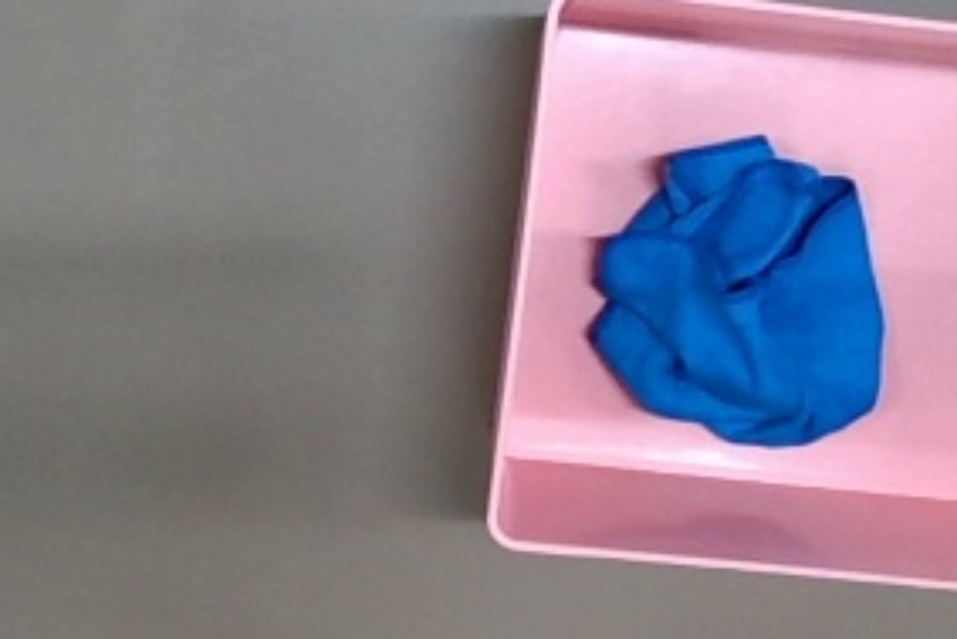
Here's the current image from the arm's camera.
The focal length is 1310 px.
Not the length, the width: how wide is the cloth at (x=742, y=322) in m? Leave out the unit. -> 0.132
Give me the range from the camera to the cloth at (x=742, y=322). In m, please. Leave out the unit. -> 0.617
